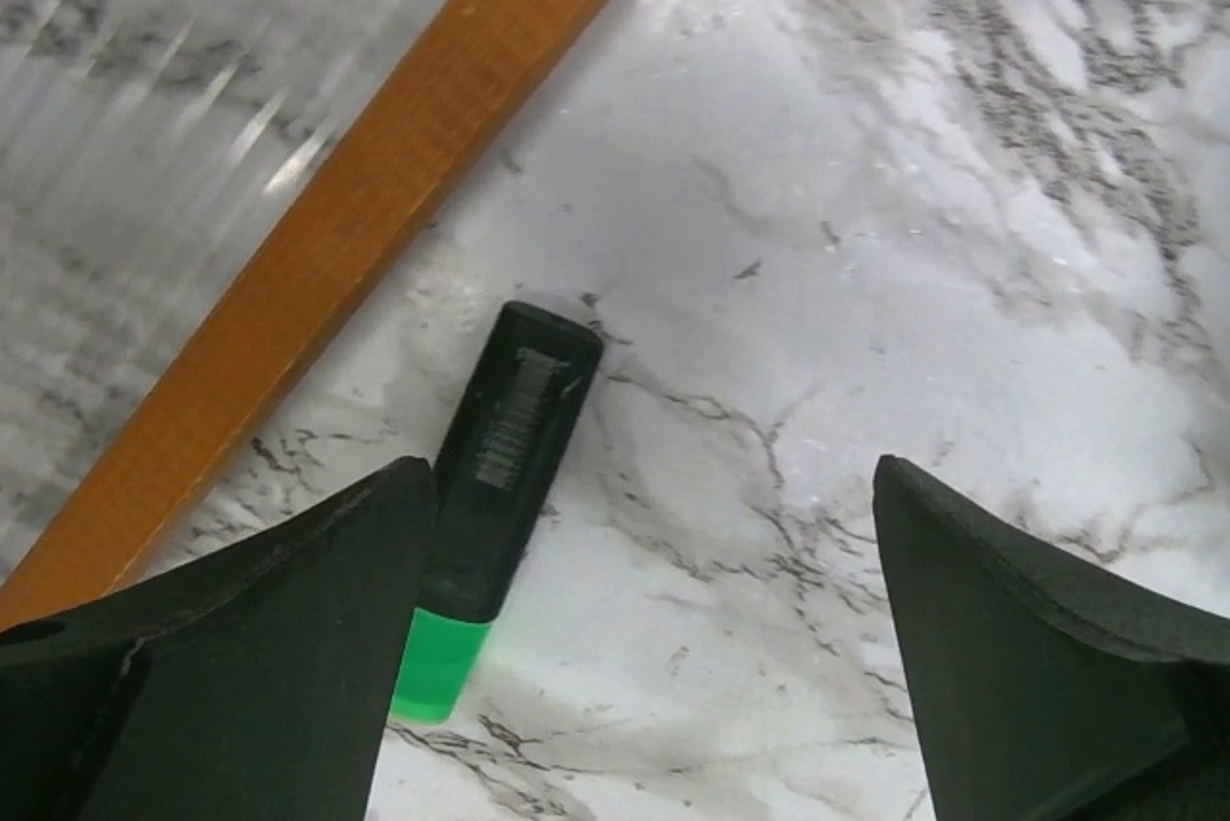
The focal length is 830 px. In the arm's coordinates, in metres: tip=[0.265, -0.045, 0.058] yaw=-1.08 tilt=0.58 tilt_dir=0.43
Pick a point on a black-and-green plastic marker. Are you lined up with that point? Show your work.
Black-and-green plastic marker: pixel (498, 456)
Where the gripper would land: (651, 394)
Error right in the picture ≈ -0.034 m
Error up in the picture ≈ -0.010 m
Picture right, in the arm's axes = (cos(yaw), sin(yaw)) = (cos(-1.08), sin(-1.08)) = (0.471, -0.882)
Picture up, in the arm's axes = (-sin(yaw), cos(yaw)) = (0.882, 0.471)
Move = error right * picture right + error up * picture up = -0.034 * (0.471, -0.882) + (-0.010) * (0.882, 0.471) = (-0.025, 0.025) m
Target = tip + move = (0.265, -0.045) + (-0.025, 0.025) = (0.240, -0.020) m
Distance to move = sqrt((-0.025)^2 + 0.025^2) = 0.035 m
Lined up (within 0.02 m)? 0.035 >= 0.02, so no
